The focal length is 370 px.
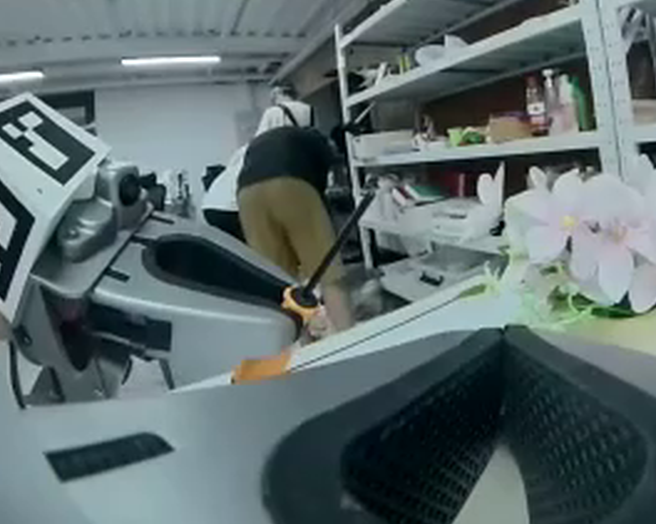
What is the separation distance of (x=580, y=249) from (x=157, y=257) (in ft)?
0.806

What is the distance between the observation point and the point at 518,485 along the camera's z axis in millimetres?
260

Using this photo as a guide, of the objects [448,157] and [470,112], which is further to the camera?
[470,112]

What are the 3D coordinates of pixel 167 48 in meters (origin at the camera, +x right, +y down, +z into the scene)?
(-2.246, -2.494, 4.587)

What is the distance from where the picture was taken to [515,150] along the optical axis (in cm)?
122.6

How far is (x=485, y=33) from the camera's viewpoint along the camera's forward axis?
72.48 inches

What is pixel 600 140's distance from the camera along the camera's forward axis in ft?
2.839

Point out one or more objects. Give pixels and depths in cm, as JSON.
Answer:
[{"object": "screwdriver", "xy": [301, 299], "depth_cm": 23.0}]

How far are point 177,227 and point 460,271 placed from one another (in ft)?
5.481

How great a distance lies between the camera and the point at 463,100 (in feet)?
7.313

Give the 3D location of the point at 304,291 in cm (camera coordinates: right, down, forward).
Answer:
(-1.3, 1.7, 23.4)

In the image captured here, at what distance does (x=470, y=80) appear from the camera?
1.877m

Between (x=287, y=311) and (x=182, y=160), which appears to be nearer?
(x=287, y=311)

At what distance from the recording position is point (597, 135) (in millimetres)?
894

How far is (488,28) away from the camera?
181.5 cm

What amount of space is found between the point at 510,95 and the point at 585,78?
547mm

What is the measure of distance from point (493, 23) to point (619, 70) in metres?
1.350

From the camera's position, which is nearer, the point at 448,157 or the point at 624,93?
the point at 624,93
